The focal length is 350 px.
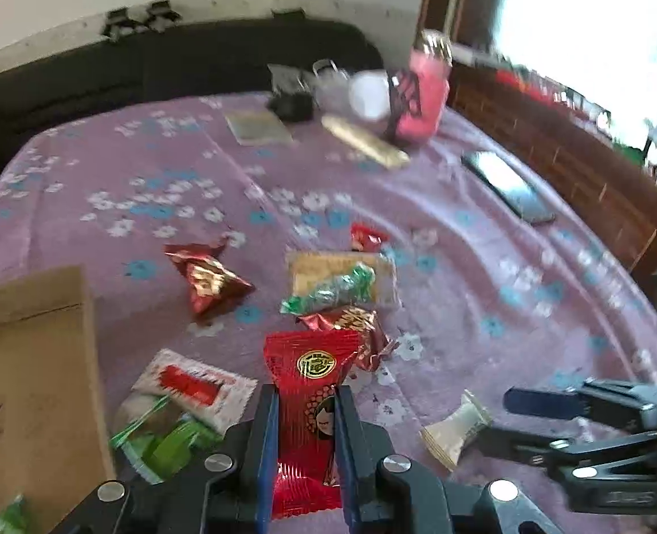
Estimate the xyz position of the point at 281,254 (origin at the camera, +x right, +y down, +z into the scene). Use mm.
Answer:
(-41, -11, 304)

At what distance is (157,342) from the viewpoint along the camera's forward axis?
223 mm

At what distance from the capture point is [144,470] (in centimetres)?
13.2

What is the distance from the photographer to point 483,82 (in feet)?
3.64

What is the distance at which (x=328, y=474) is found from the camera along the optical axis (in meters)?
0.10

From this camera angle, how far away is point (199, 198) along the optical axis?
1.144ft

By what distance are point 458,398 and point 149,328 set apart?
0.23 metres

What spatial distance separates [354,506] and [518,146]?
126.8 cm

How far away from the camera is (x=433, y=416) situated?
0.21 meters

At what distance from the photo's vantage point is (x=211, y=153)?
429 mm

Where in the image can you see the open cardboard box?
[0,367]

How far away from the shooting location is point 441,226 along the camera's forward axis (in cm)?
36.8

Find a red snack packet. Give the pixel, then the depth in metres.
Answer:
(309, 401), 0.111 metres

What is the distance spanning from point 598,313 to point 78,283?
50.2 cm

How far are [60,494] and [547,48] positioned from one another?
5.930 ft

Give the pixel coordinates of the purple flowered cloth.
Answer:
(481,275)

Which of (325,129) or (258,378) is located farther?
(325,129)

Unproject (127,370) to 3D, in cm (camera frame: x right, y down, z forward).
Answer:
(-13.6, 6.8, 20.2)

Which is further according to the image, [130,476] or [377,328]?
[377,328]

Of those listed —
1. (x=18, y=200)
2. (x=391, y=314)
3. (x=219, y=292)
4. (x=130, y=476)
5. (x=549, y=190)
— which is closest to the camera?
(x=130, y=476)
